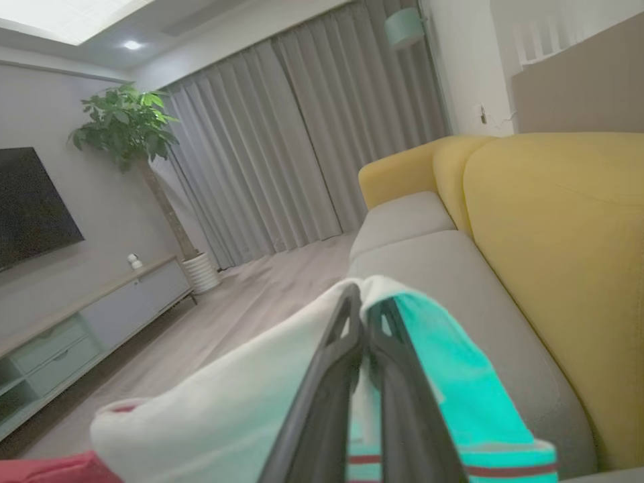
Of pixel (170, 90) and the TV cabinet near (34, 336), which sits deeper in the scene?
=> pixel (170, 90)
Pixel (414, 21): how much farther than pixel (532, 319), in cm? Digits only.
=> 204
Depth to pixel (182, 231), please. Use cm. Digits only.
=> 365
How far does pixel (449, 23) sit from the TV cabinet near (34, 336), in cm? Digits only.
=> 314
